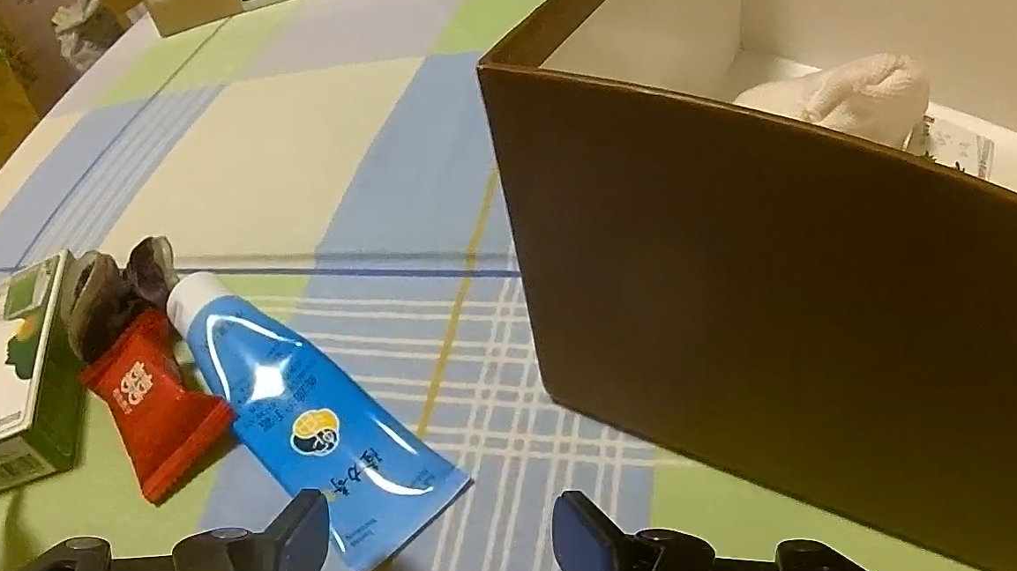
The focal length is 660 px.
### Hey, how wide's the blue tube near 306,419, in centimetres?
4

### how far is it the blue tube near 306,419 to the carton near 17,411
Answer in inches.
5

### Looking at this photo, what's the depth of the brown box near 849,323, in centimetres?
11

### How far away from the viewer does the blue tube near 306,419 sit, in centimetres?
22

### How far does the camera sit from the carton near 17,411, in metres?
0.22

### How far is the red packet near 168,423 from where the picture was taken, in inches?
9

